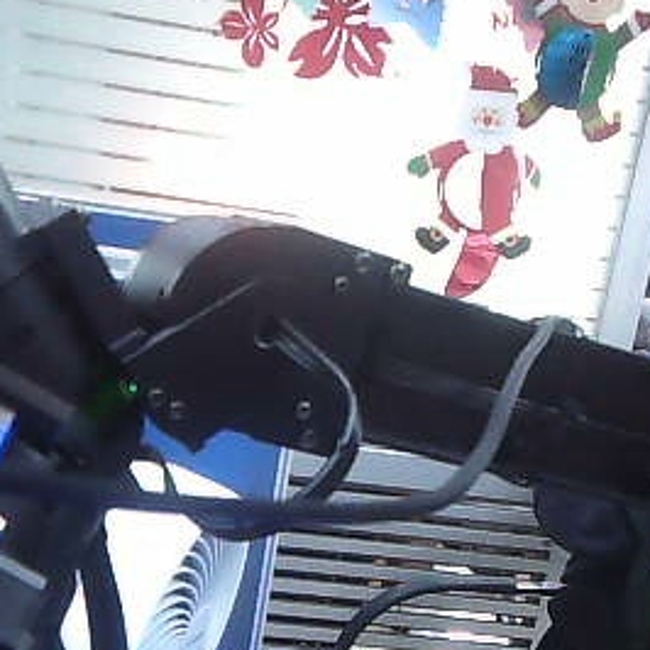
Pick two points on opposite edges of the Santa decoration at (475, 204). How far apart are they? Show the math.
Actual span ≈ 32.1 cm
Opposite edges: (465, 100), (484, 282)
Apparent span = √((484 − 465)² + (282 − 100)²) = 183 px
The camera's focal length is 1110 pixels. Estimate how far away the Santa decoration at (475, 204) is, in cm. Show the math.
Distance = focal length × actual span ÷ apparent span = 1110 × 32.1 ÷ 183 = 194.7 cm
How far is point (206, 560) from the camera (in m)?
0.656
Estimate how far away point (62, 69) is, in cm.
190.6
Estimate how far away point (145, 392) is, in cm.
29.5
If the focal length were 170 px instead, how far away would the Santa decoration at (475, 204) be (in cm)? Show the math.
Distance = focal length × actual span ÷ apparent span = 170 × 32.1 ÷ 183 = 29.8 cm
